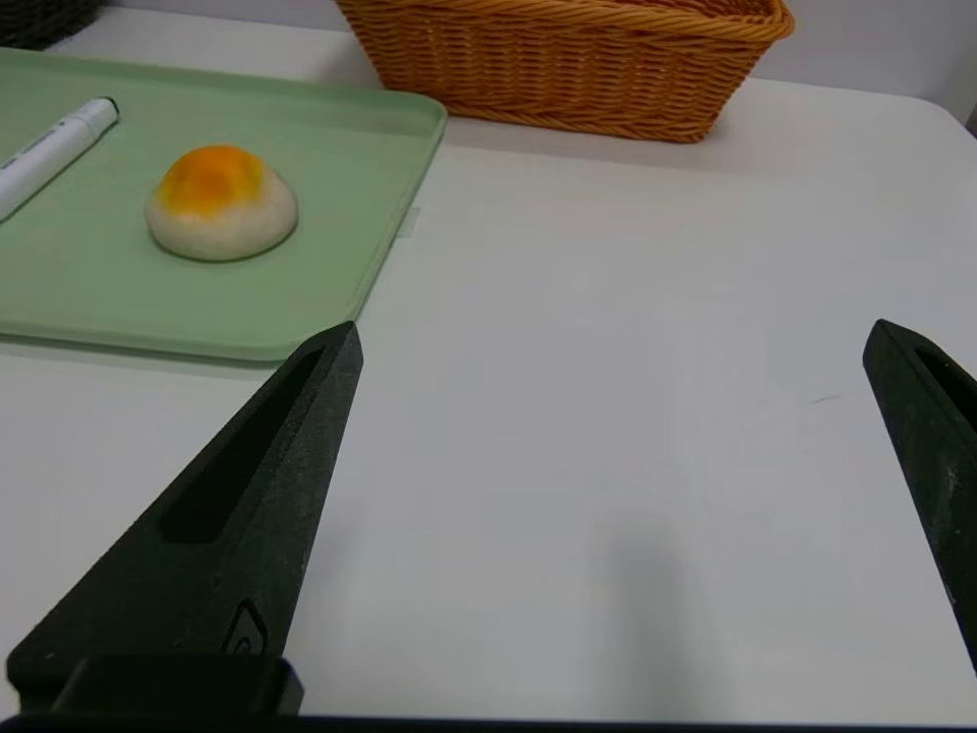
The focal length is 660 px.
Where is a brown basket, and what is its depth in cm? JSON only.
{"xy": [614, 67], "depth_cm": 40.4}
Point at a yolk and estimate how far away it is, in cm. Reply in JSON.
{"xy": [211, 181], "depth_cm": 28.8}
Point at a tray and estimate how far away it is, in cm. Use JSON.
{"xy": [66, 276], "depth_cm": 28.1}
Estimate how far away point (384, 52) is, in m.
0.41
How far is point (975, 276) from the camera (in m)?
0.35
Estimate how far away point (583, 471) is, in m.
0.23
